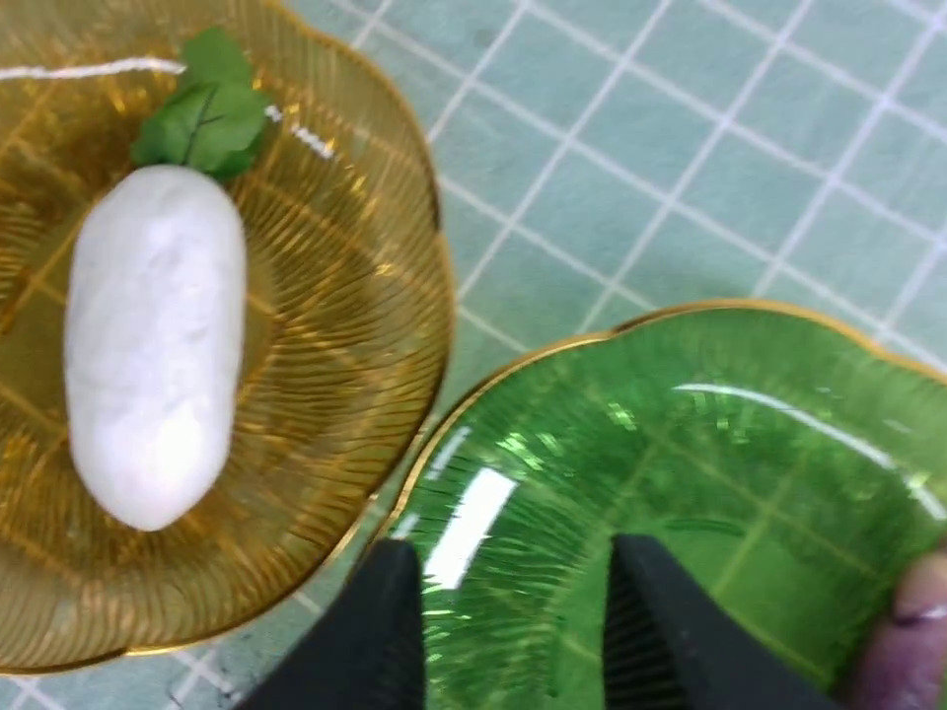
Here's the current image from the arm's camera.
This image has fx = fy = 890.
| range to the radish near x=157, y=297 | 0.287 metres |
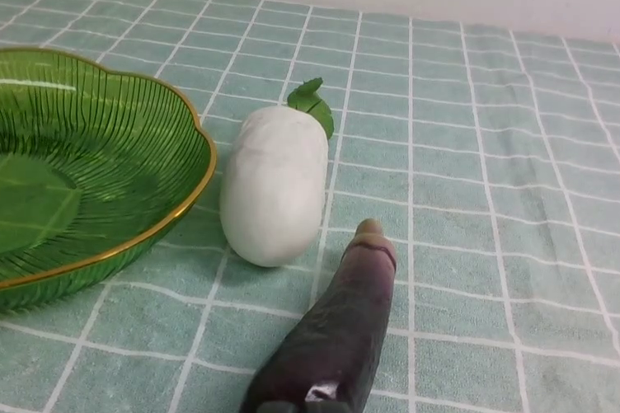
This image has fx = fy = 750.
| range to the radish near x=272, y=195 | 0.354 metres |
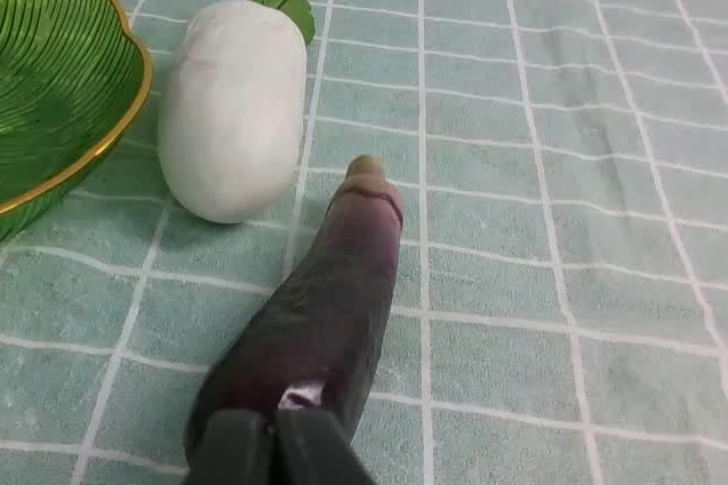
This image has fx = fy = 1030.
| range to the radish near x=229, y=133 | 0.353 metres |
